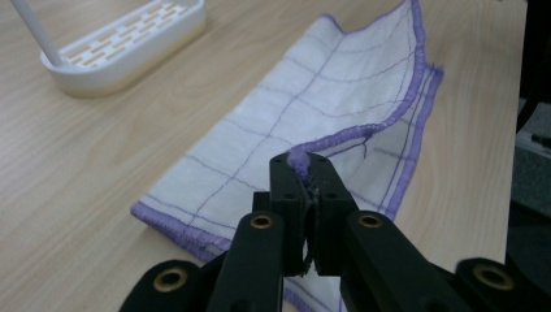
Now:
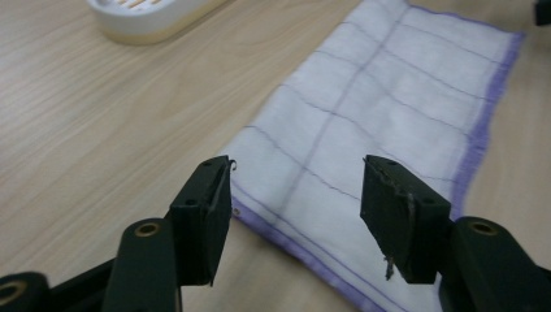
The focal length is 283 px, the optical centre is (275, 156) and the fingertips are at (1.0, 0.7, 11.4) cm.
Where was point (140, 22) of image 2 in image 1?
[94, 77]
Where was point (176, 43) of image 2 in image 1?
[130, 92]
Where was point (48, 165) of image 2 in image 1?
[2, 220]
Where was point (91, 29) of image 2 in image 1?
[50, 86]
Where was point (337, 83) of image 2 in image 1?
[272, 111]
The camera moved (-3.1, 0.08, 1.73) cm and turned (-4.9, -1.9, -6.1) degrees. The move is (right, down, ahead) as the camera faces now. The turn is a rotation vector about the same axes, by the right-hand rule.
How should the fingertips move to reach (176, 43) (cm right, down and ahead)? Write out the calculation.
Match in image 1: (130, 92)
Lens distortion: small
With the camera's turn undone = (130, 92) rotated by (4.9, 1.9, 6.1) degrees = (147, 52)
Disparity in x = 147 - 176 = -29 px
Pixels from centre = 147 - 275 = -128 px
Depth = (focal length * move right - pixels from centre * move ahead) / disparity = (283 * (-3.1) - (-128) * 1.73) / (-29) = (-877.3 - (-221.44)) / (-29) = -655.86 / (-29) = 22.6 cm
Right of the camera = (x - centre x) * depth / focal length = (176 - 275) * 22.6 / 283 = -7.9 cm
Down from the camera = (y - centre y) * depth / focal length = (43 - 156) * 22.6 / 283 = -9.0 cm
From the fingertips = (right, down, depth) - fingertips = (-7.9, -9.0, 22.6) - (1.0, 0.7, 11.4) = (-8.9, -9.7, 11.2) cm
Between the fingers? no
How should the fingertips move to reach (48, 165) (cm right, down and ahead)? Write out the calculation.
Match in image 1: (2, 220)
Lens distortion: small
With the camera's turn undone = (2, 220) rotated by (4.9, 1.9, 6.1) degrees = (19, 166)
Disparity in x = 19 - 48 = -29 px
Pixels from centre = 19 - 275 = -256 px
Depth = (focal length * move right - pixels from centre * move ahead) / disparity = (283 * (-3.1) - (-256) * 1.73) / (-29) = (-877.3 - (-442.88)) / (-29) = -434.42 / (-29) = 15.0 cm
Right of the camera: about -12.2 cm
Down from the camera: about 0.5 cm
From the fingertips = (right, down, depth) - fingertips = (-12.2, 0.5, 15.0) - (1.0, 0.7, 11.4) = (-13.2, -0.2, 3.6) cm
Between the fingers? no
